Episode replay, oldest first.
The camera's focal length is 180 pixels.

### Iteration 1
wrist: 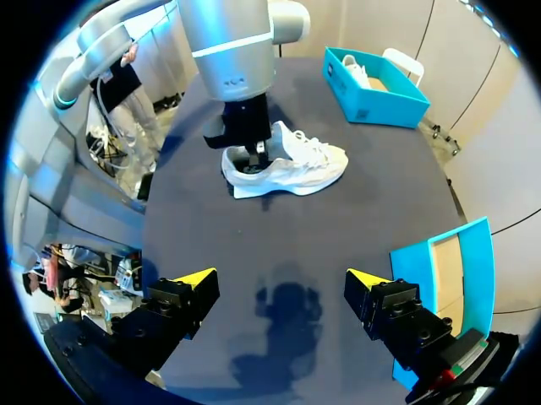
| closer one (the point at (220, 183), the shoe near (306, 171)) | The shoe near (306, 171) |
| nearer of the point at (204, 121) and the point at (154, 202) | The point at (154, 202) |
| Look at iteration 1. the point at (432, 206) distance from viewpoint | 39.1 cm |

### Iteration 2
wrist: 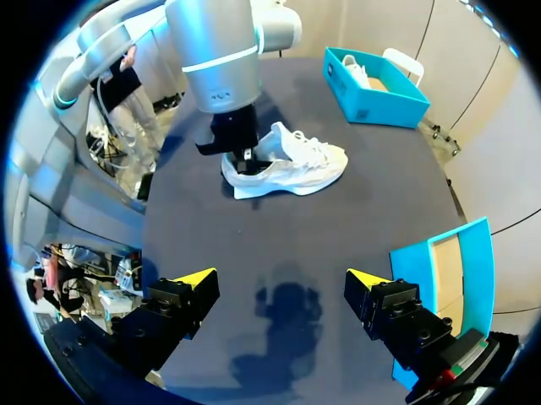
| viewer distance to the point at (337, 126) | 49.3 cm |
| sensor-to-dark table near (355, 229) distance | 38.2 cm |
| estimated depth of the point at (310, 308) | 32.7 cm |
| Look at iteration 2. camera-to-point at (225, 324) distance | 31.6 cm |
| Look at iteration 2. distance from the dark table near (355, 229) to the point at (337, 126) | 32.2 cm |

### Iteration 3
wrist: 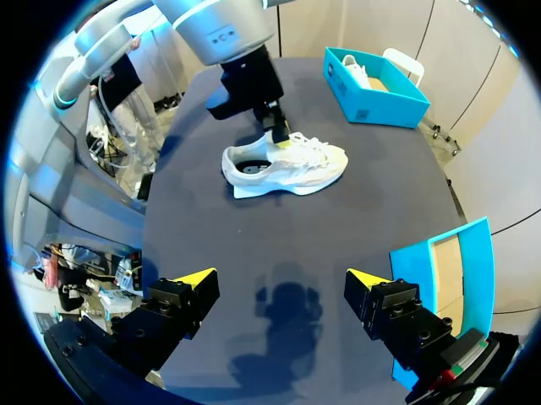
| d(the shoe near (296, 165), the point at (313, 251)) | 18.3 cm |
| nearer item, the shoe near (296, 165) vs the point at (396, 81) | The shoe near (296, 165) |
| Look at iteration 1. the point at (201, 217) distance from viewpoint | 40.5 cm |
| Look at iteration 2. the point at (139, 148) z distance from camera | 110.2 cm |
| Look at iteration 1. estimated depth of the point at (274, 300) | 33.5 cm |
